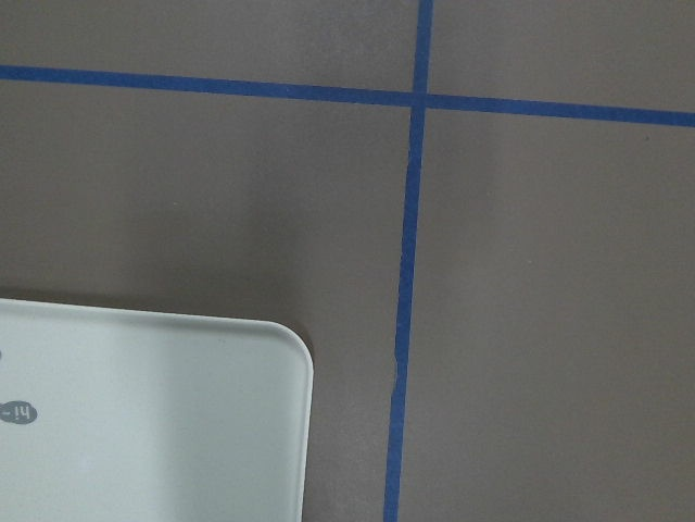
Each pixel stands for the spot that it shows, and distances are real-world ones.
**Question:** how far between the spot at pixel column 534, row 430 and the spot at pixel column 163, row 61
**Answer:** Approximately 36.9 centimeters.

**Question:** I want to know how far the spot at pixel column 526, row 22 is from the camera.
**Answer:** Approximately 35.0 centimeters.

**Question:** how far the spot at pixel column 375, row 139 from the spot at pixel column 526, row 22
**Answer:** Approximately 13.4 centimeters.

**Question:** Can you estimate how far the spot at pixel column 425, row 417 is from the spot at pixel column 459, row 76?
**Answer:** Approximately 24.0 centimeters.

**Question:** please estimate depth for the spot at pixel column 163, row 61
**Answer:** Approximately 35.4 centimeters.

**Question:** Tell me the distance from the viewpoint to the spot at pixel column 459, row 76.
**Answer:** Approximately 35.1 centimeters.

